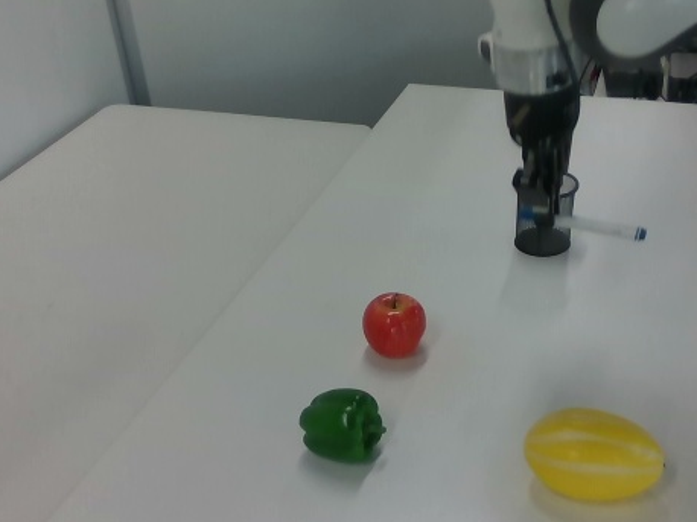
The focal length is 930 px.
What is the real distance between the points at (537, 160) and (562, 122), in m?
0.05
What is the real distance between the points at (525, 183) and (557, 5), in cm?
18.4
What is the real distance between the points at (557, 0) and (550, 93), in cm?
11.0
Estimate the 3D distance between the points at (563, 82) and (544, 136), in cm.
6.7
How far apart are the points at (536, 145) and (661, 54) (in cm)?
18.9
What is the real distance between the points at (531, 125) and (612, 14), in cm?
19.3
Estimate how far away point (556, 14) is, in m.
0.87
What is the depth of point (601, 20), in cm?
77.8
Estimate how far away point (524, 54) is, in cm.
89.7
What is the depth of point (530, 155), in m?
0.98
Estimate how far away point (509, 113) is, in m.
0.97
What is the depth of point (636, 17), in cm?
76.7
